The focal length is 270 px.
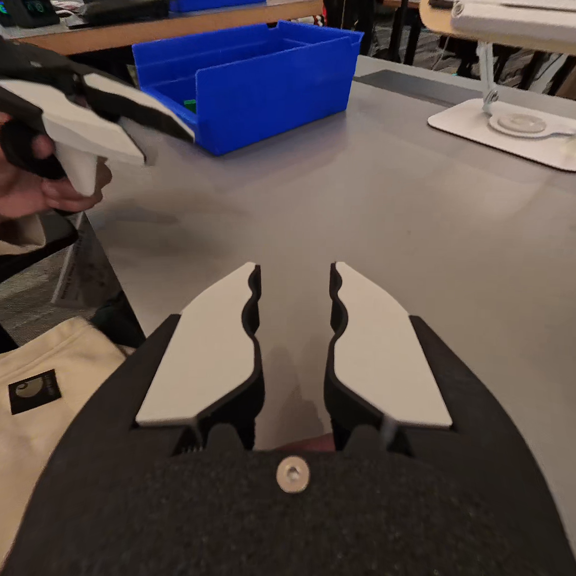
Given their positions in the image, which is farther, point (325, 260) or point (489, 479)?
point (325, 260)

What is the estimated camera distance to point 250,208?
30.8 centimetres

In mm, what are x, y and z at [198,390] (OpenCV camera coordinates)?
(-22, 26, 69)

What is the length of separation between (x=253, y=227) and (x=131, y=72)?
0.70m

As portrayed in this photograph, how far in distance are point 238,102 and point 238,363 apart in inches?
15.03

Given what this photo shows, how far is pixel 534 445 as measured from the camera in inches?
5.88

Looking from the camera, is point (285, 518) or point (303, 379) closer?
point (285, 518)

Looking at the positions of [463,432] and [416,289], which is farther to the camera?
[416,289]

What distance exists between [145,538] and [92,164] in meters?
0.22

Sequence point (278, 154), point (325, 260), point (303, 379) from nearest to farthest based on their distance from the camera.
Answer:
point (303, 379) → point (325, 260) → point (278, 154)

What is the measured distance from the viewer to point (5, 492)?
0.19 metres

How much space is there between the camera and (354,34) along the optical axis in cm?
41.0

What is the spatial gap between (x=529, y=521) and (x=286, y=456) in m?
0.04

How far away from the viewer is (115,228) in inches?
11.69

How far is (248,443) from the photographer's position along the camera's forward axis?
0.523 ft

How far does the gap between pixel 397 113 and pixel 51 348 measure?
0.60 meters

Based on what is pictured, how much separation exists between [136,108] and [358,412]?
0.27 meters

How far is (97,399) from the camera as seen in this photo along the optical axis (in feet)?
0.22

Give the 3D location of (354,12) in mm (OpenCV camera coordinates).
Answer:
(304, -1248, 1215)

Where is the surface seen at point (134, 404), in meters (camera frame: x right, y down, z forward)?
(-0.036, 0.028, 0.066)

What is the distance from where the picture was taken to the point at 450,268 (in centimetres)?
23.6

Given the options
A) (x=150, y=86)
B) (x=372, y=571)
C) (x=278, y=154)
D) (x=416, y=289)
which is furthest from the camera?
(x=150, y=86)

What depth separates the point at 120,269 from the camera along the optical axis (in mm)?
257
